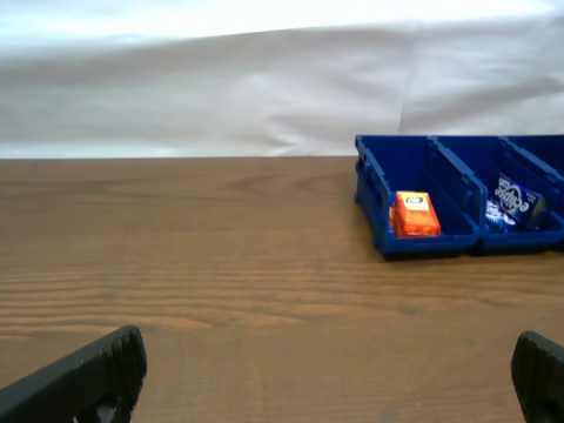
Distance of the orange box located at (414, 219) from the gripper fingertips? (in cm) Number only.
Answer:
30.9
